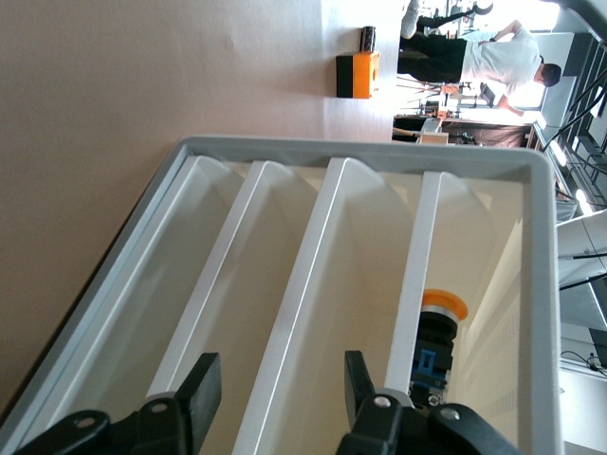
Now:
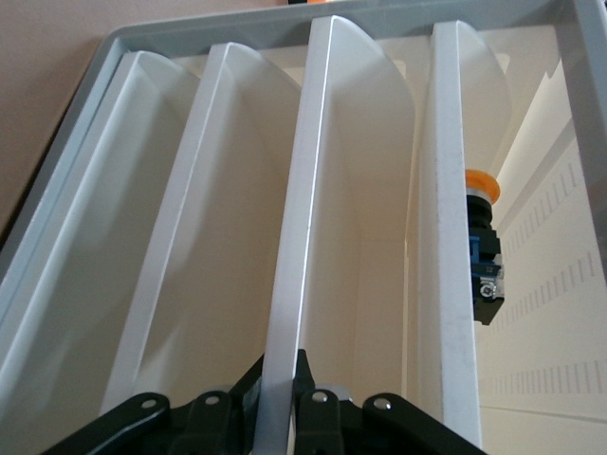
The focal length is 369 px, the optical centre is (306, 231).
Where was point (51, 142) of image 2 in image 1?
[125, 222]
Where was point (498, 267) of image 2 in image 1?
[444, 382]
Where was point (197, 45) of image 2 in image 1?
[244, 155]
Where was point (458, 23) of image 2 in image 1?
[443, 174]
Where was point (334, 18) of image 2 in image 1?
[347, 160]
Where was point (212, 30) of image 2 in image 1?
[256, 149]
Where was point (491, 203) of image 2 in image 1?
[458, 322]
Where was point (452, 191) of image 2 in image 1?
[407, 320]
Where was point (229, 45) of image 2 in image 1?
[267, 163]
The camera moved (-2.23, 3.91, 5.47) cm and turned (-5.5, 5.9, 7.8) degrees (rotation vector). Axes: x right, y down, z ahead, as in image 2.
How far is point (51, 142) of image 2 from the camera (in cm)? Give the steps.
In image 1: (125, 222)
Lens distortion: small
With the camera's turn undone = (125, 222) rotated by (5.5, -5.9, -7.8) degrees = (72, 214)
Shift in y = 214 − 142 = 72 px
Pixels from centre = 214 − 231 = -17 px
Depth = (focal length × move down − pixels from centre × move ahead) / shift = (369 × 3.91 − (-17) × 5.47) / 72 = (1442.79 − (-92.99)) / 72 = 1535.78 / 72 = 21.3 cm
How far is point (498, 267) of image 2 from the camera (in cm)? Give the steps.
In image 1: (444, 382)
Lens distortion: small
With the camera's turn undone = (444, 382) rotated by (5.5, -5.9, -7.8) degrees = (414, 322)
Shift in x = 414 − 498 = -84 px
Pixels from centre = 414 − 306 = 108 px
Depth = (focal length × move right − pixels from centre × move ahead) / shift = (369 × (-2.23) − 108 × 5.47) / (-84) = (-822.87 − 590.76) / (-84) = -1413.63 / (-84) = 16.8 cm
